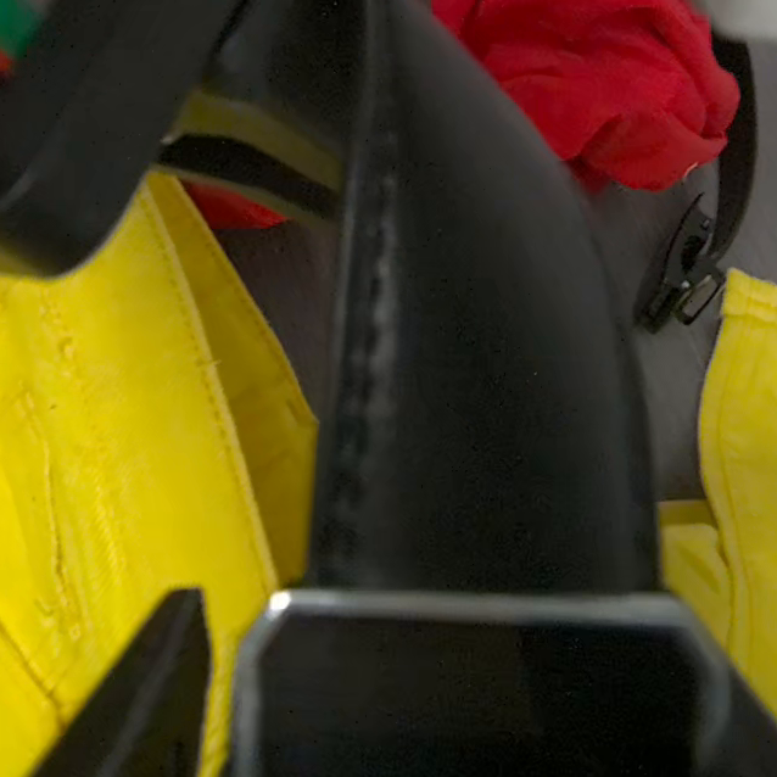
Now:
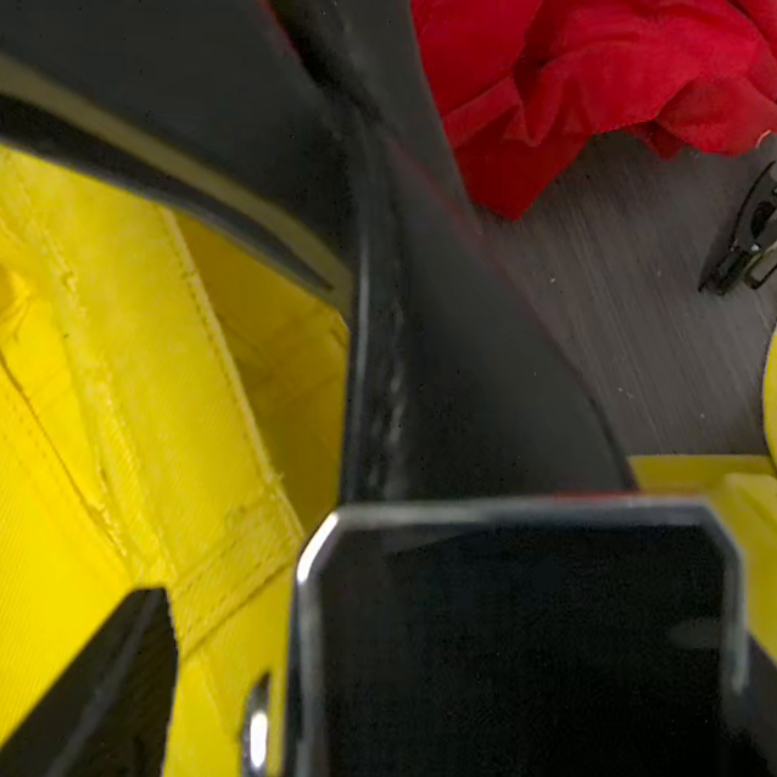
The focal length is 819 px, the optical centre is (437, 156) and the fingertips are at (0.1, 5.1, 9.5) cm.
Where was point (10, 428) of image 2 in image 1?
out of view
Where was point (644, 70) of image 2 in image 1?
[566, 105]
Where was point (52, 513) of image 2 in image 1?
out of view
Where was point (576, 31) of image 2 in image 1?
[495, 66]
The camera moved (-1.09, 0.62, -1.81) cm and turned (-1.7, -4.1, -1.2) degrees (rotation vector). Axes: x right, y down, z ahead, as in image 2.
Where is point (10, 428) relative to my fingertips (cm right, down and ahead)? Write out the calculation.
Same point in image 1: out of view, so can't triangulate
Depth ≈ 25.3 cm
Right of the camera ≈ -13.2 cm
Down from the camera ≈ 7.8 cm
Offset = (right, down, depth) − fingertips = (-13.2, 7.8, 25.3) − (0.1, 5.1, 9.5) = (-13.3, 2.7, 15.8) cm
If I closed now, would that point be between the fingertips? no
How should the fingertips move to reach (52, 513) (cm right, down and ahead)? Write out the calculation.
Same point in image 1: out of view, so can't triangulate
Depth ≈ 24.6 cm
Right of the camera ≈ -11.5 cm
Down from the camera ≈ 10.0 cm
Offset = (right, down, depth) − fingertips = (-11.5, 10.0, 24.6) − (0.1, 5.1, 9.5) = (-11.6, 4.9, 15.1) cm
If I closed now, would that point be between the fingertips? no
